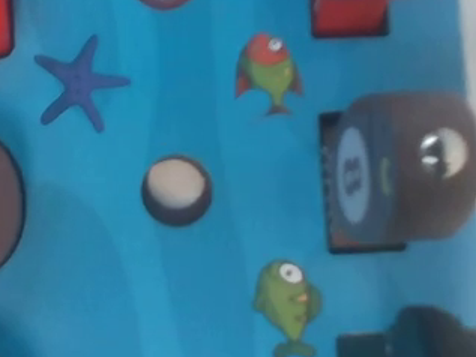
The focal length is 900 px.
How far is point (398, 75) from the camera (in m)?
0.16
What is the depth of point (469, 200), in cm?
12.8
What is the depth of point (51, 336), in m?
0.15
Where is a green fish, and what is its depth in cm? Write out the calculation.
Pixel: (289, 299)
Edges: (288, 261), (288, 356)
Size in pixels = 356 - 261 = 95 px
Physical size ≈ 1.6 cm
Distance = focal length × physical size / size in pixels = 900 × 1.6 / 95 = 15.2 cm
